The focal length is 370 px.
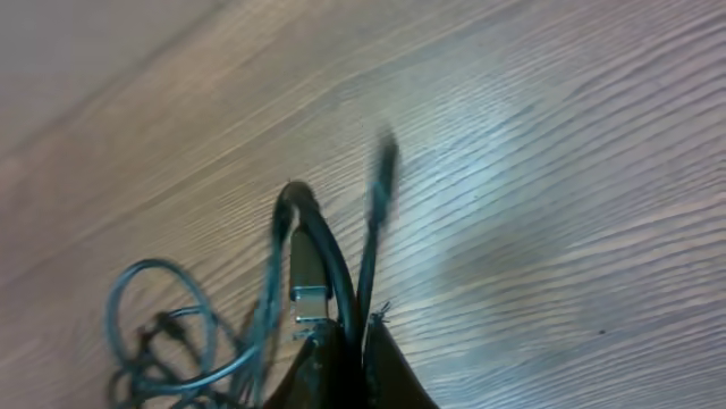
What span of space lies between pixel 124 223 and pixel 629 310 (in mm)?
521

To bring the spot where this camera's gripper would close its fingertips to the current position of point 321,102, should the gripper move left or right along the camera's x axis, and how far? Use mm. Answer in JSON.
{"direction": "left", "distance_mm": 38}

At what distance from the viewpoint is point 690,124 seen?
0.28 metres

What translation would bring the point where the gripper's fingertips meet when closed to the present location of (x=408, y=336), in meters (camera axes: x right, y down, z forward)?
(0.045, 0.086, 0.237)

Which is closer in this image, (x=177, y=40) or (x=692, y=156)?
(x=692, y=156)

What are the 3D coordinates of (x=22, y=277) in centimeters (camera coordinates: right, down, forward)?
(-45.6, 10.1, 49.3)

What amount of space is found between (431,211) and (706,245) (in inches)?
7.94

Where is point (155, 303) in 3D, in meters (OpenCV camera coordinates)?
(-0.234, 0.116, 0.421)

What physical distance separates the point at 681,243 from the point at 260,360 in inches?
15.00

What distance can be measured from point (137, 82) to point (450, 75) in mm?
373

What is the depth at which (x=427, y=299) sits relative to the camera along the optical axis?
1.076ft

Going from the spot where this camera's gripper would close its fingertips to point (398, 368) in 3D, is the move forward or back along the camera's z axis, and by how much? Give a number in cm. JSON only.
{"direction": "back", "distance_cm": 2.9}

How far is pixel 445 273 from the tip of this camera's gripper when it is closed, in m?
0.24

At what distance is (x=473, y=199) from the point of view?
320 millimetres

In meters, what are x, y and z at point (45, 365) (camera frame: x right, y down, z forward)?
(-0.404, 0.209, 0.470)

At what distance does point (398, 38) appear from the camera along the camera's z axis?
34.8cm

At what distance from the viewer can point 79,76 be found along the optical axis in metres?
0.44

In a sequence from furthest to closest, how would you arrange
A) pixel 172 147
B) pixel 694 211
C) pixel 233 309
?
1. pixel 172 147
2. pixel 233 309
3. pixel 694 211

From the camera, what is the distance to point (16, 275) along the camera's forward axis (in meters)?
0.50

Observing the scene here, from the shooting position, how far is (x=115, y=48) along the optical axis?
42.0cm

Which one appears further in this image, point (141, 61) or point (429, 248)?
point (141, 61)

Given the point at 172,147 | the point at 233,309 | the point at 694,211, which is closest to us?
the point at 694,211

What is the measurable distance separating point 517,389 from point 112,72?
0.55 meters

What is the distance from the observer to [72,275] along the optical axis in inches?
18.29

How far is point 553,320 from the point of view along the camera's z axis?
29.7 cm

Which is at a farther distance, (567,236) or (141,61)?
(141,61)

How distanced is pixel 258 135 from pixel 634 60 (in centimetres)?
34.3
